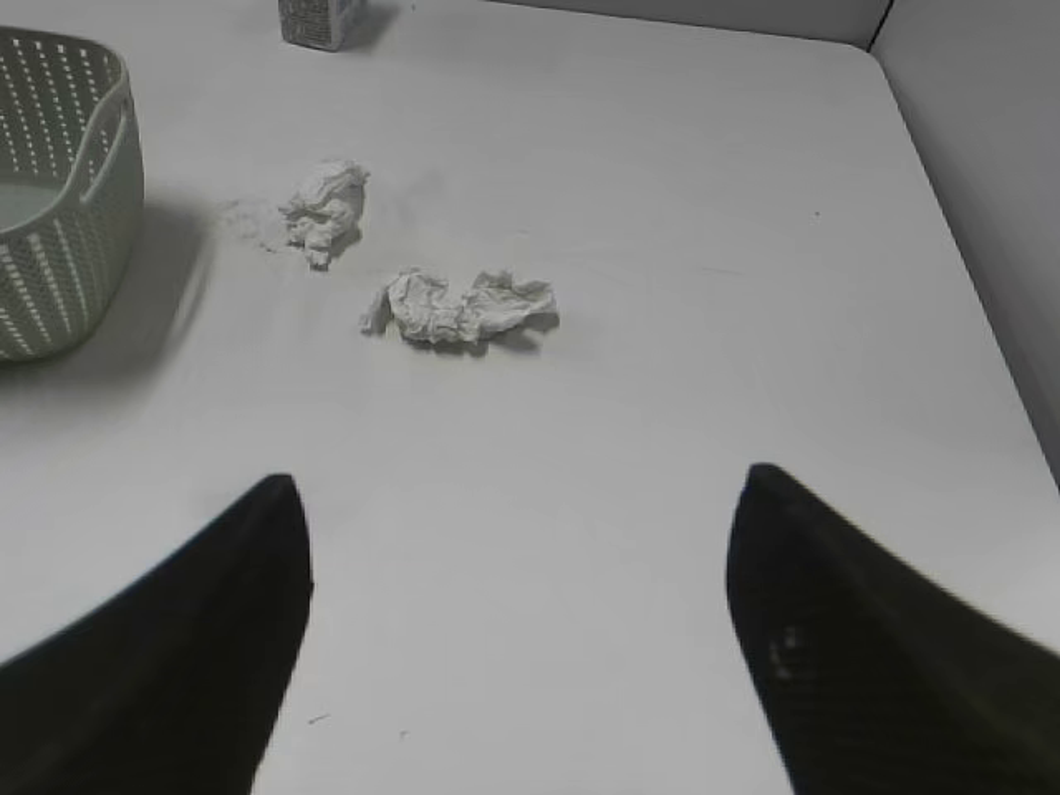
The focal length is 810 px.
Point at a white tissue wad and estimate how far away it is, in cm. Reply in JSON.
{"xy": [418, 302], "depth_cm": 40.7}
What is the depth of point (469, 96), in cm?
54.6
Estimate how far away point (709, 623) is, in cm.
33.0
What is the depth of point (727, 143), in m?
0.54
